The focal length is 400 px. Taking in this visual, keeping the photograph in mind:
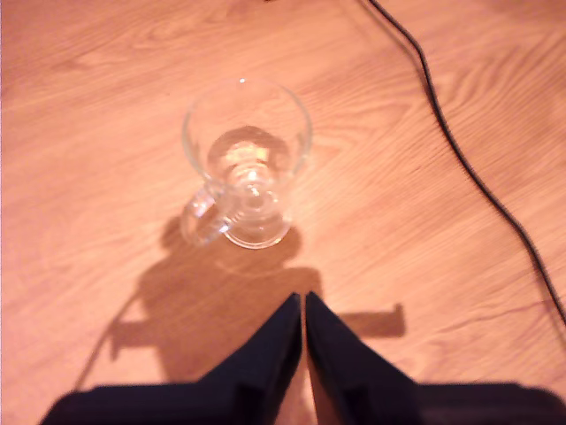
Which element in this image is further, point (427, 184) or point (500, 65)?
point (500, 65)

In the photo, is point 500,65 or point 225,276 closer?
point 225,276

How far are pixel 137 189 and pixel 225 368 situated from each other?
0.245 meters

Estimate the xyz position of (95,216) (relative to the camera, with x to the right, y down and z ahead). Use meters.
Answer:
(-0.143, -0.003, 0.292)

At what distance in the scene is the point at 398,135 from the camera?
0.328 meters

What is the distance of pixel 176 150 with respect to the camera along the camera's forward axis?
0.313m

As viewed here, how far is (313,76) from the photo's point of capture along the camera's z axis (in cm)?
34.4

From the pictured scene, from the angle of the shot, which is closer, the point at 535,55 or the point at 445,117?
the point at 445,117

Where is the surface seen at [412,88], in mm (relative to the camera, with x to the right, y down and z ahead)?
(102, -114, 344)

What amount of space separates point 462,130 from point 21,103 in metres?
0.357

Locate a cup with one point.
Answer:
(247, 173)

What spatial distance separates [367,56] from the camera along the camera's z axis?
0.354 metres

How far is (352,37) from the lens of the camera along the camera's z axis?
0.360 meters

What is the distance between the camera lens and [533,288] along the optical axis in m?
0.289

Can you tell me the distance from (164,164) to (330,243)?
0.462 ft

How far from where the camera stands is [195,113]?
203 mm

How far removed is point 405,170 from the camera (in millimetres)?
317

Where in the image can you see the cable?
(468, 168)

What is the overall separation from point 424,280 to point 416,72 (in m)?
0.184
